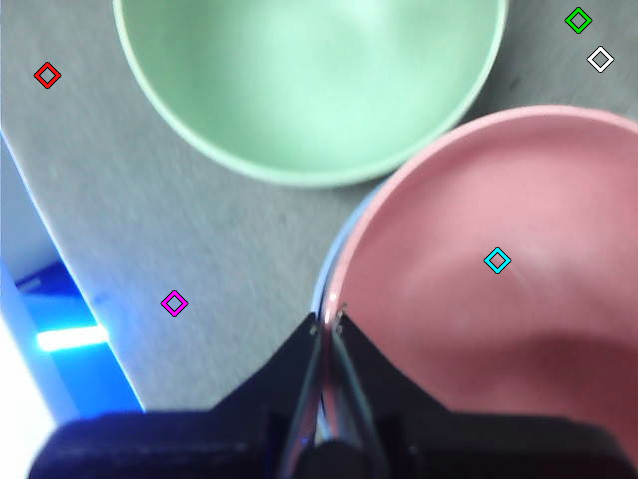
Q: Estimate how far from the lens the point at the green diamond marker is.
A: 0.248 m
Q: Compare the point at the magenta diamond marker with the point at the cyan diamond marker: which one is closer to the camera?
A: The point at the cyan diamond marker
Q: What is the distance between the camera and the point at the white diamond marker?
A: 0.248 m
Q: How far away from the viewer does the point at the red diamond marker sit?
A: 0.236 m
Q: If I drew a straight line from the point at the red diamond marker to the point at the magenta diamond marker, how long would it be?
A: 0.137 m
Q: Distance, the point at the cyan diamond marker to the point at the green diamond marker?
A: 0.164 m
